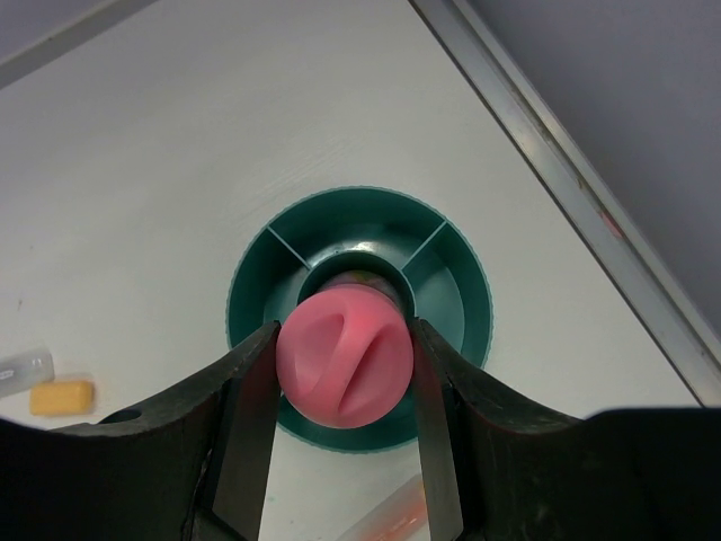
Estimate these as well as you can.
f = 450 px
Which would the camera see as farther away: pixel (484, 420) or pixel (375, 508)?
pixel (375, 508)
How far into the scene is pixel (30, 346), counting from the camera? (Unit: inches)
13.5 in
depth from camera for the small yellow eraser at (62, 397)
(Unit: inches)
12.6 in
